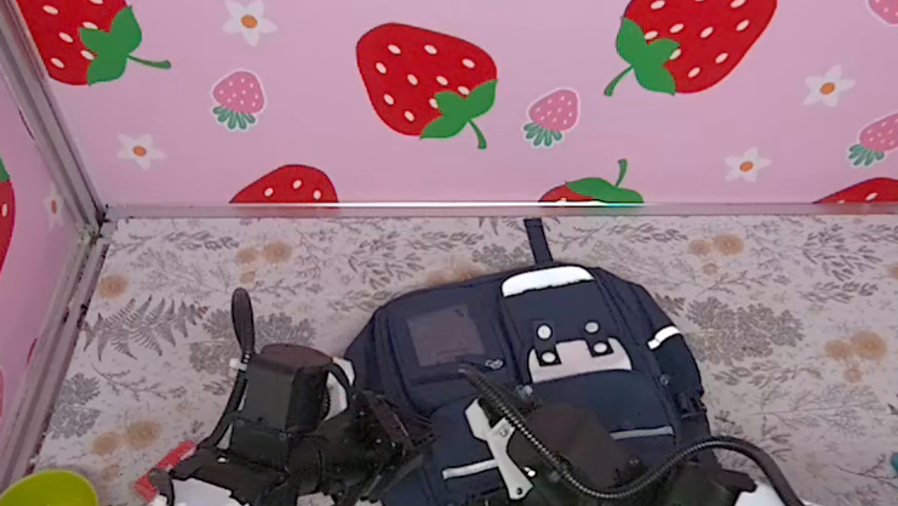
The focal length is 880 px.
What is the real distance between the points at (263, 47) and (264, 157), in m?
0.173
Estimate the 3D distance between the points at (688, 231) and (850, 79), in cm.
27.8
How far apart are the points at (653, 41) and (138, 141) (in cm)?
68.9
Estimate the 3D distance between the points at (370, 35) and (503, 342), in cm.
40.9
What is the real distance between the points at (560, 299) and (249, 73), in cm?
48.2
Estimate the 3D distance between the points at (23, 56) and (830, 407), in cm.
104.3
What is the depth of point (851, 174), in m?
1.238
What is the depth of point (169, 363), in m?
1.080
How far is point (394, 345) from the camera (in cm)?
101.8
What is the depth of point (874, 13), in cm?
105.7
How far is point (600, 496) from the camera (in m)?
0.595
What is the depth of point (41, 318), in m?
1.181
